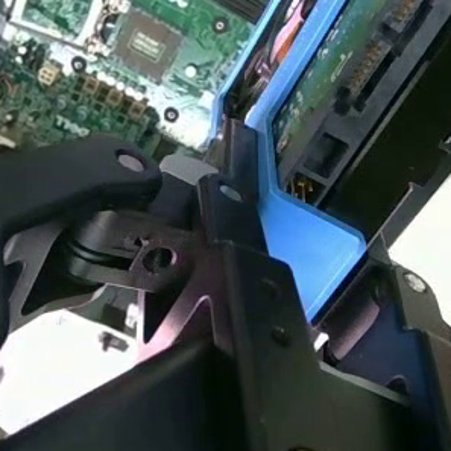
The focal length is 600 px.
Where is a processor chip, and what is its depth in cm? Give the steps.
Pixel: (148, 46)
Endpoints: (120, 30), (173, 60)
Apparent span = √((173 − 120)² + (60 − 30)²) = 61 px
Actual span ≈ 4.1 cm
Depth = focal length × actual span ÷ apparent span = 600 × 4.1 ÷ 61 = 40.3 cm
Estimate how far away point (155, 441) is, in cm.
6.7
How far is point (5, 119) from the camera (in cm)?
44.8
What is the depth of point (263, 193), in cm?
13.0
